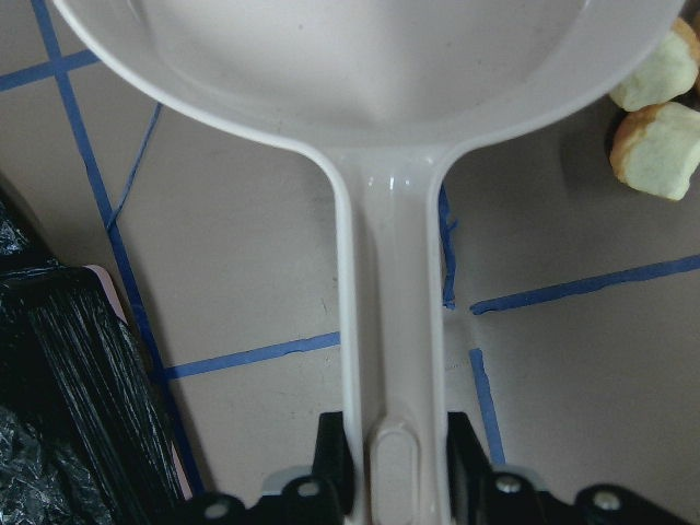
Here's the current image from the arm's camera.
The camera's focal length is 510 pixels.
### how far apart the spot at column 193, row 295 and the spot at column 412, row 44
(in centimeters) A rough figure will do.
~25 cm

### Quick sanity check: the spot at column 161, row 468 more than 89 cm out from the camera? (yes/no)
No

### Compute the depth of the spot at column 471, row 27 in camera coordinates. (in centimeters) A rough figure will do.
~20 cm

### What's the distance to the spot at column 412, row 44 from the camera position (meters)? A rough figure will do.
~0.20 m

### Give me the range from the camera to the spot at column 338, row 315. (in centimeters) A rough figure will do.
~37 cm

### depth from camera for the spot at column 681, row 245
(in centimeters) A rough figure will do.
~35 cm

